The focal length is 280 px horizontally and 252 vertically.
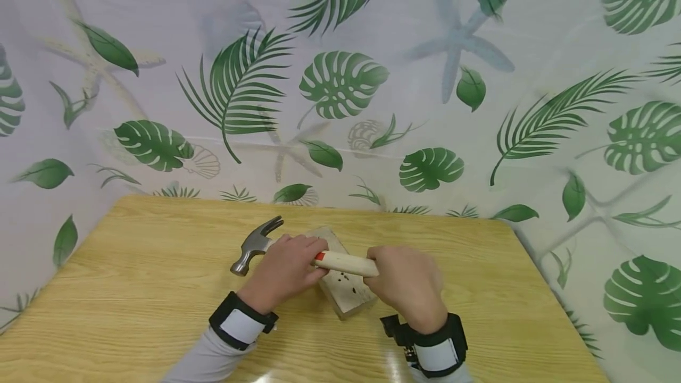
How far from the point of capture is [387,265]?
1.198ft

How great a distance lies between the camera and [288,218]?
0.683 meters

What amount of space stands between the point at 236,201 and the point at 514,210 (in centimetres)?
71.2

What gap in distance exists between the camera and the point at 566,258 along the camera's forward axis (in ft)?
1.891

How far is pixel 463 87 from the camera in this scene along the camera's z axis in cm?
47.3

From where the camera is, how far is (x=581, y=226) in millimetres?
554

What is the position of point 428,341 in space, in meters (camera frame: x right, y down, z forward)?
(0.109, 0.186, 0.307)

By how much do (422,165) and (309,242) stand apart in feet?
1.081

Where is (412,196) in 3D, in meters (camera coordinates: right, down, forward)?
(0.201, 0.017, 0.685)

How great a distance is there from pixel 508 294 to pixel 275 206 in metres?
0.564

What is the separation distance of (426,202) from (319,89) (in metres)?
0.414

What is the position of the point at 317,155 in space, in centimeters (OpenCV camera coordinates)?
(-3.0, -8.5, 59.4)

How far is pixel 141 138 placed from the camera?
1.824 ft

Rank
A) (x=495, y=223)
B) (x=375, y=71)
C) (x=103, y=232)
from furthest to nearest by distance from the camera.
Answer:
1. (x=495, y=223)
2. (x=103, y=232)
3. (x=375, y=71)

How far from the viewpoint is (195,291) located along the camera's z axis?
510 mm

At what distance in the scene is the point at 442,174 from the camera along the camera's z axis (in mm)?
620

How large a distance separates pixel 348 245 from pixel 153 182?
0.492m

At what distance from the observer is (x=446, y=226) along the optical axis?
70.6cm

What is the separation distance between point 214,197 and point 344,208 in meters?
0.330

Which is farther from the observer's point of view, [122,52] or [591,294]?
[591,294]

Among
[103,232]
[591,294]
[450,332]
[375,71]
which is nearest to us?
[450,332]

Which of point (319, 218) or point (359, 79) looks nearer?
point (359, 79)
